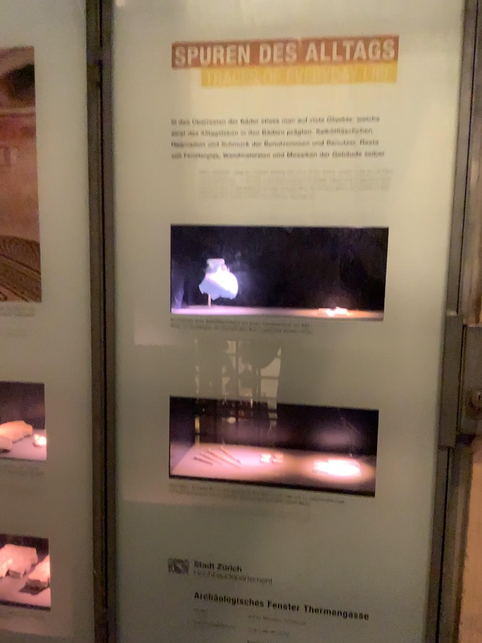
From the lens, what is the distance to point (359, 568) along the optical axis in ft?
3.42

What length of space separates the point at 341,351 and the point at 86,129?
58 cm

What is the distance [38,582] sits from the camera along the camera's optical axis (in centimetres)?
119

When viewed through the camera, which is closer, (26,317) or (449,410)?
(449,410)

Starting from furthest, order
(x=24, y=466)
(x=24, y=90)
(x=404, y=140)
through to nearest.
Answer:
(x=24, y=466) → (x=24, y=90) → (x=404, y=140)

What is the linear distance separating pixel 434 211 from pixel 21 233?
0.72 m

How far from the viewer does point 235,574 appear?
1.08 meters

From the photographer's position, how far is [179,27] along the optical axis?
98 cm

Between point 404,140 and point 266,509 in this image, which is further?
point 266,509

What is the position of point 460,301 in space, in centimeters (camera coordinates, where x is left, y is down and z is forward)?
(-35, -3, 97)

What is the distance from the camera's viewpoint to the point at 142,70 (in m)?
1.00

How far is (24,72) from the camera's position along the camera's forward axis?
1.05 m

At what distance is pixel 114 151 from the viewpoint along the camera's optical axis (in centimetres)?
102

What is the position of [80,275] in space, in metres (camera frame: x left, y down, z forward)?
(0.29, -0.08, 1.08)

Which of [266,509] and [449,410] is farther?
[266,509]

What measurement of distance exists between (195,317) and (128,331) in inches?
5.0

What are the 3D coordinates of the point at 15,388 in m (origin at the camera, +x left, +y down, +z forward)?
(0.50, 0.15, 1.33)

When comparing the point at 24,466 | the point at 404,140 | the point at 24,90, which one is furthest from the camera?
the point at 24,466

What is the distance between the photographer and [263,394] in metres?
1.03

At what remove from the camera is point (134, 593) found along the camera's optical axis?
1.12 meters

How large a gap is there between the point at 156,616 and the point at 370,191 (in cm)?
85

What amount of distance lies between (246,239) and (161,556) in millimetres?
599

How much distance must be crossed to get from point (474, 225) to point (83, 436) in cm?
77
